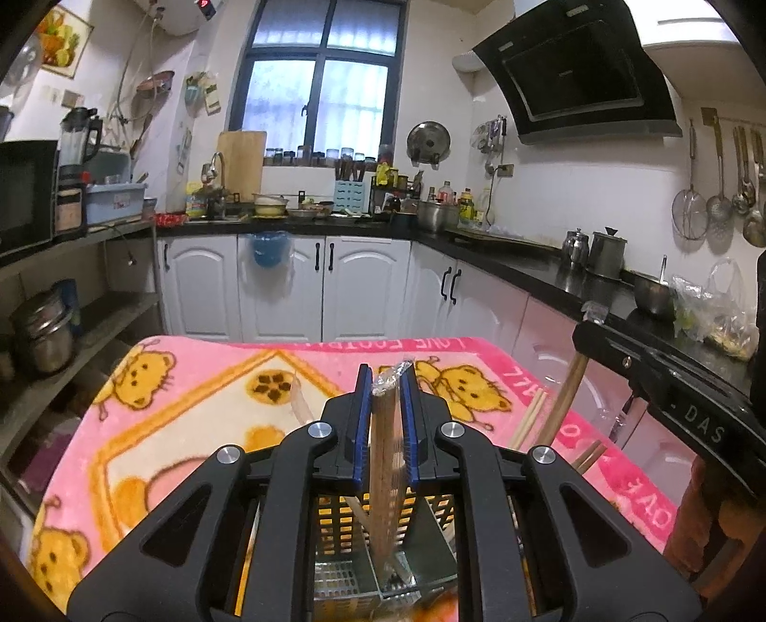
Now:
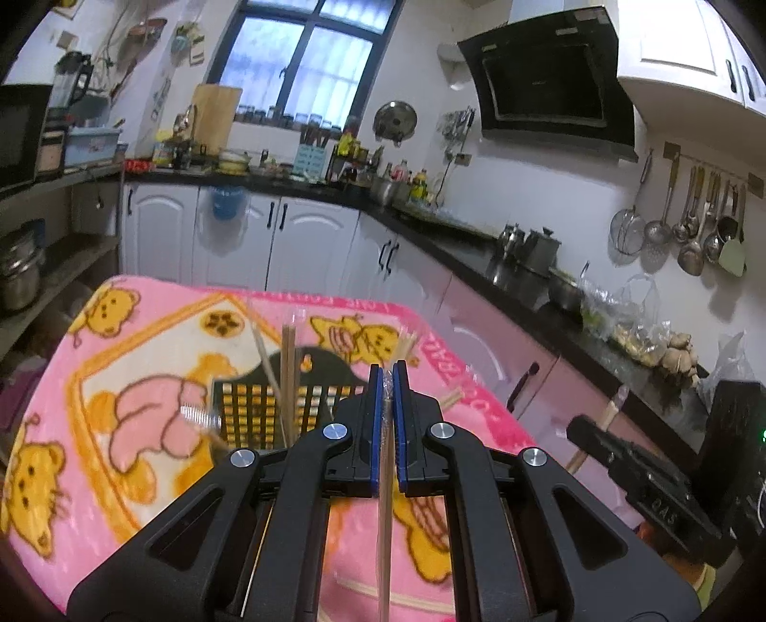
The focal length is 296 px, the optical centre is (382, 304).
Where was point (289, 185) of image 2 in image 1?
[332, 223]
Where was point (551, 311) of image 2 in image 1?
[640, 319]
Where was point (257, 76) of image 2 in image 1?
[279, 117]
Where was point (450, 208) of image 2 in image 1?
[503, 225]
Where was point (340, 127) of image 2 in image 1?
[374, 157]
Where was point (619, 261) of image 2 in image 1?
[687, 248]
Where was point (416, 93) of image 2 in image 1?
[442, 112]
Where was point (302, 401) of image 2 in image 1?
[390, 503]
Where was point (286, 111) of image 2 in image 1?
[316, 149]
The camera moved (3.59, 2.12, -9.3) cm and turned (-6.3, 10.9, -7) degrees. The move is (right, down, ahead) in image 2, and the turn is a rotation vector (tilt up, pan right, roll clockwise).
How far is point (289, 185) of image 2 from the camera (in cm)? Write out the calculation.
Match in image 1: (332, 223)
Lens distortion: too large to triangulate
Depth ≈ 131.2 cm
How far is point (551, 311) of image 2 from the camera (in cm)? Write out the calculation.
Match in image 1: (640, 319)
Lens distortion: too large to triangulate
Depth ≈ 56.5 cm
